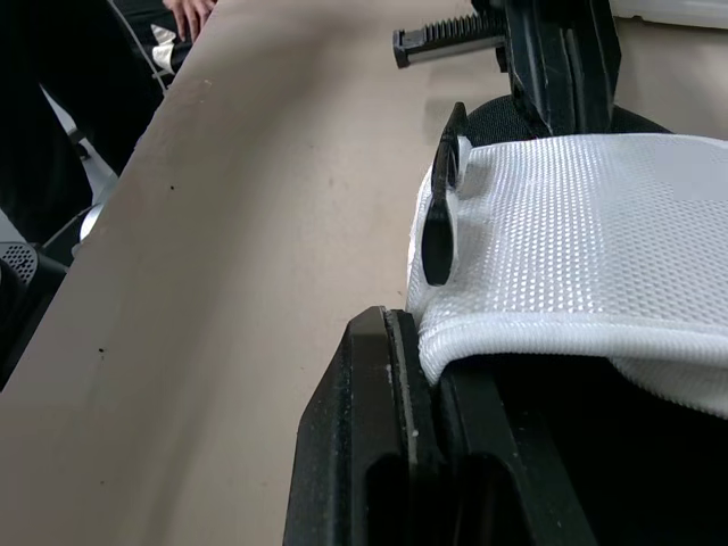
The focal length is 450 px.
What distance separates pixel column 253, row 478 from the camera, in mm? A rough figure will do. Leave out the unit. 94
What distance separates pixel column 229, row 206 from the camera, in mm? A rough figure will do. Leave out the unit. 159
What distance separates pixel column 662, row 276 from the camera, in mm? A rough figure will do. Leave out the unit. 65
